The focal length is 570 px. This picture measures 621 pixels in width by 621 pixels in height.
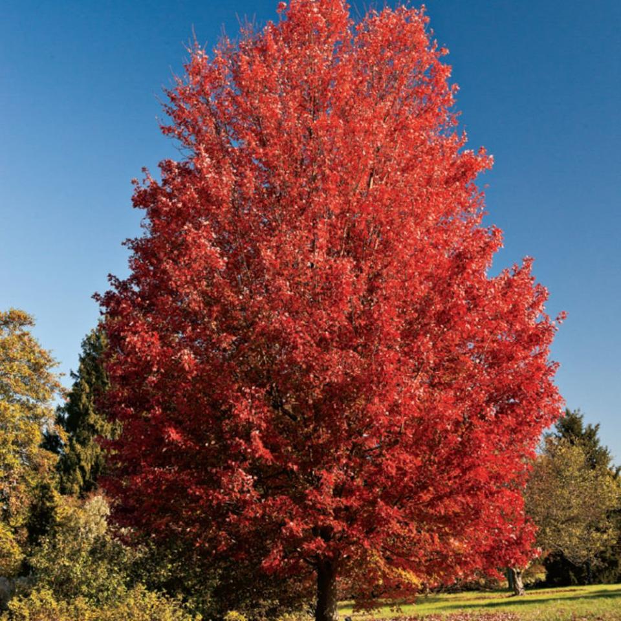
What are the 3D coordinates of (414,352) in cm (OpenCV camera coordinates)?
(194, 77, 1051)

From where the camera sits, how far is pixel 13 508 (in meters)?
36.0

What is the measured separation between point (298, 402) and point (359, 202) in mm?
4176

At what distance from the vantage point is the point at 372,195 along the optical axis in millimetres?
11586

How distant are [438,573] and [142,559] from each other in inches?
338

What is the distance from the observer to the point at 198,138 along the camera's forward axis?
13523mm

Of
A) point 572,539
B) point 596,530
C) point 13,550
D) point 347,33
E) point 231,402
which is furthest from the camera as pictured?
point 596,530

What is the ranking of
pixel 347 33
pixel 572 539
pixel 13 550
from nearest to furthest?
pixel 347 33 < pixel 13 550 < pixel 572 539

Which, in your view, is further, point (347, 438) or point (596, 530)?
point (596, 530)

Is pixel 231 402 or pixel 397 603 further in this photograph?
pixel 397 603

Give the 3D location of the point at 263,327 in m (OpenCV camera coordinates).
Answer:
(-0.81, 0.30, 9.77)

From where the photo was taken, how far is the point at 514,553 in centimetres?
1134

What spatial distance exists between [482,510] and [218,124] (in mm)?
10232

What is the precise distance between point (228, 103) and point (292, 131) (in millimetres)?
2380

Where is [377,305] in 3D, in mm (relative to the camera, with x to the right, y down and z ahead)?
(1193, -98, 10102)

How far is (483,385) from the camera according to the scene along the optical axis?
35.2 ft

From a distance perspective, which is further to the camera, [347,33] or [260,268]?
[347,33]

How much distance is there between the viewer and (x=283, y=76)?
43.4ft

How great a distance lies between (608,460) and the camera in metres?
55.0

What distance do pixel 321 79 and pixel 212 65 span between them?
2.85m

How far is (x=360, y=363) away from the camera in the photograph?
976 centimetres

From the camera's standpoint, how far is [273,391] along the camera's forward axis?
10.9m

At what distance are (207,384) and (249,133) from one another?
213 inches
